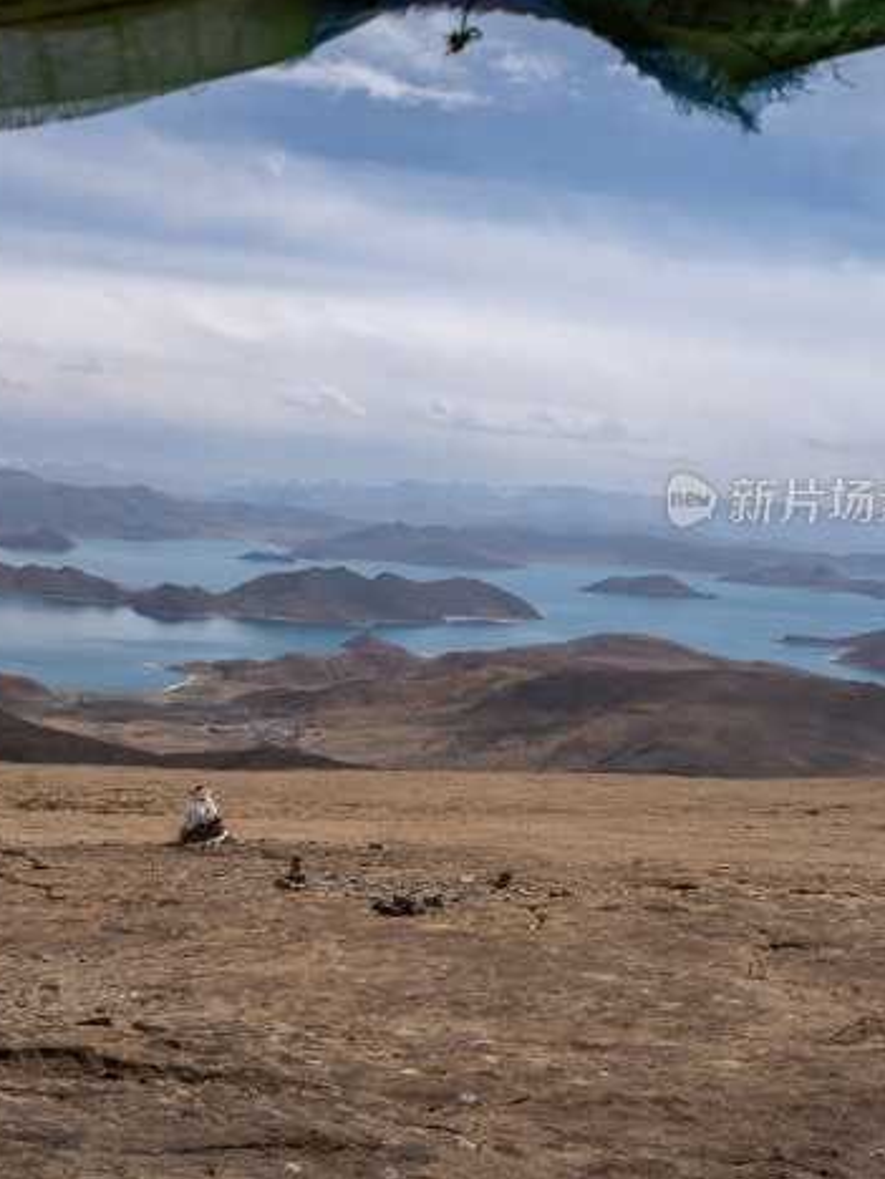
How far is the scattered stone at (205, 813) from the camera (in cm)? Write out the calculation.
Edges: (201, 786), (201, 847)
True size ≈ 29.5 cm
Size in pixels = 847 - 786 = 61 px
Focal length ≈ 1590 px
Depth = focal length × true size / size in pixels = 1590 × 29.5 / 61 = 768.9 cm
